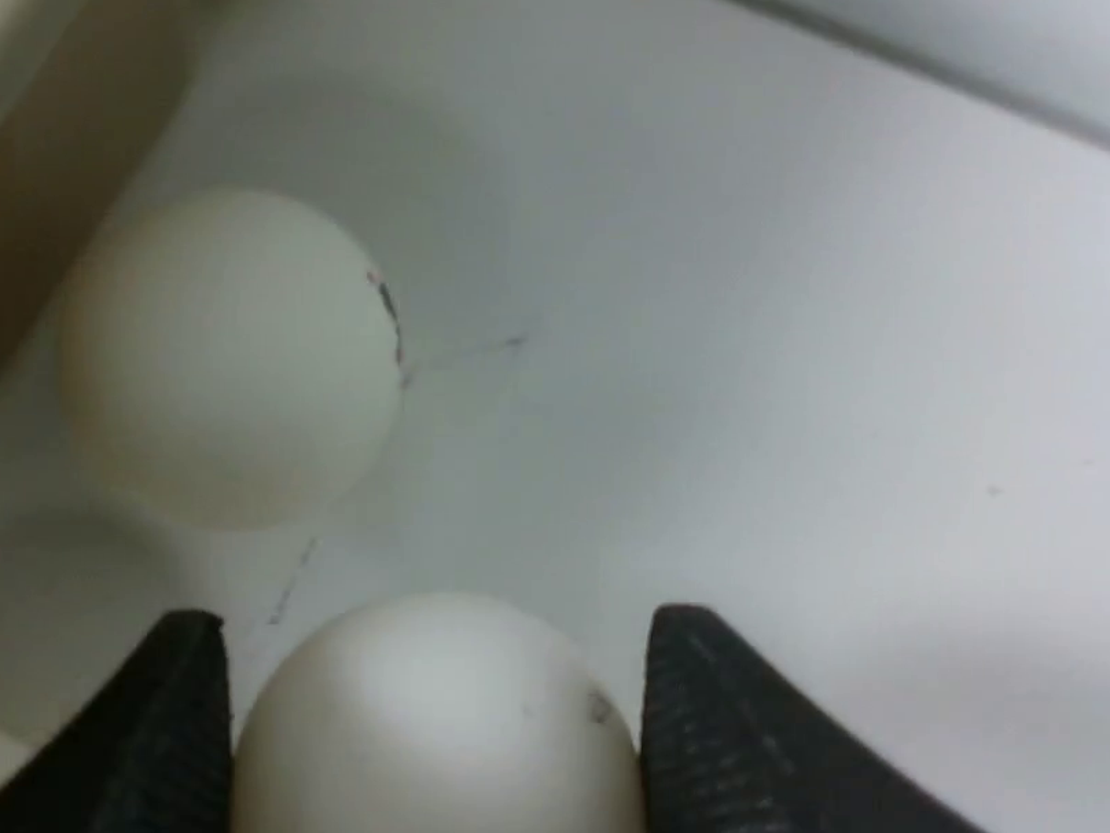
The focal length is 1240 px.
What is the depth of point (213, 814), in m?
0.11
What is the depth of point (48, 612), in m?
0.18
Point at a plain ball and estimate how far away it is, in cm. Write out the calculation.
Position in the image: (437, 733)
Endpoints: (246, 724), (625, 724)
Size in the image = 625 − 246 = 379 px
True size ≈ 3.3 cm
Distance from the camera = focal length × true size ÷ size in the image = 1240 × 3.3 ÷ 379 = 10.8 cm
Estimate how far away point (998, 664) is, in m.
0.16
